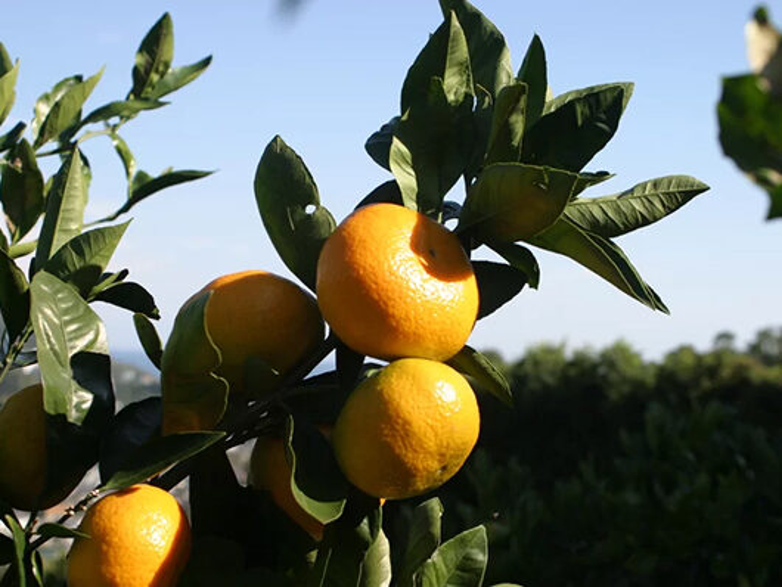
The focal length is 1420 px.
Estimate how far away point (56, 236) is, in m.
0.608
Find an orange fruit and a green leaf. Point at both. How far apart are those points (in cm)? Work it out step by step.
Orange fruit: pixel (397, 285), depth ≈ 54.1 cm
Green leaf: pixel (291, 210), depth ≈ 57.8 cm
Gap in the image plane ≈ 5.3 cm
Depth gap = 57.8 - 54.1 = 3.7 cm
Distance = √(gap in the image plane² + depth gap²) = √(5.3² + 3.7²) = 6.5 cm
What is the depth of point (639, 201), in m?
0.590
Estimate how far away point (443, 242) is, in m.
0.562
